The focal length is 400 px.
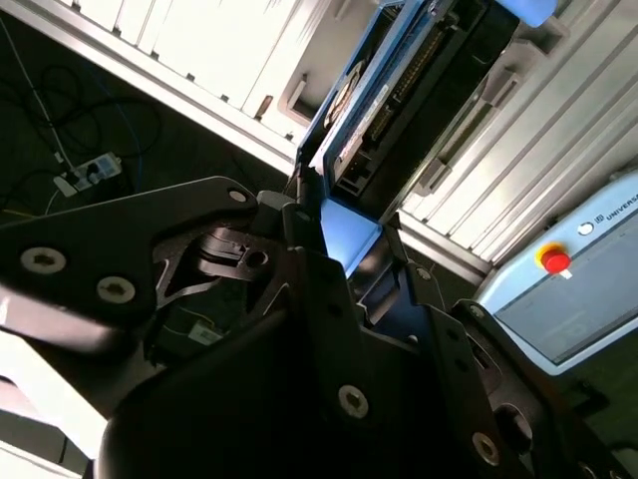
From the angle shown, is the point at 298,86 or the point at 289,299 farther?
the point at 298,86

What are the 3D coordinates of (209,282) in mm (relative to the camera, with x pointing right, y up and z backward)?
(-29, -12, -106)

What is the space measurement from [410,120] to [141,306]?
0.100 m

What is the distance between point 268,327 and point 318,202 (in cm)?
6.0

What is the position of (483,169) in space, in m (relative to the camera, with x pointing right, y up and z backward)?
(0.197, 0.081, -0.465)

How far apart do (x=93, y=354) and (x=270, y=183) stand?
1307 mm

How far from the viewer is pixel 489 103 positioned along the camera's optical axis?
1.320 feet

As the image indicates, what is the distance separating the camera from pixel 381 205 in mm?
136

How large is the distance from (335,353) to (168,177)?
4.483 feet

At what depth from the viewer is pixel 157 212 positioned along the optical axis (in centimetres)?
8.7

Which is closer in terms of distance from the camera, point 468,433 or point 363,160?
point 468,433

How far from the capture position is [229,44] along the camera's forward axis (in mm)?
395

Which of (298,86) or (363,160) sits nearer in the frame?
(363,160)

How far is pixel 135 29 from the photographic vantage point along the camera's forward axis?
0.386 m

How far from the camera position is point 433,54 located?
0.402 feet

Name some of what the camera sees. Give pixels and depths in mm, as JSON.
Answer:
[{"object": "disk", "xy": [368, 100], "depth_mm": 139}]

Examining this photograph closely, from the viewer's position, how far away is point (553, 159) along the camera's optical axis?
1.511ft

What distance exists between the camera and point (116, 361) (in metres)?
0.066
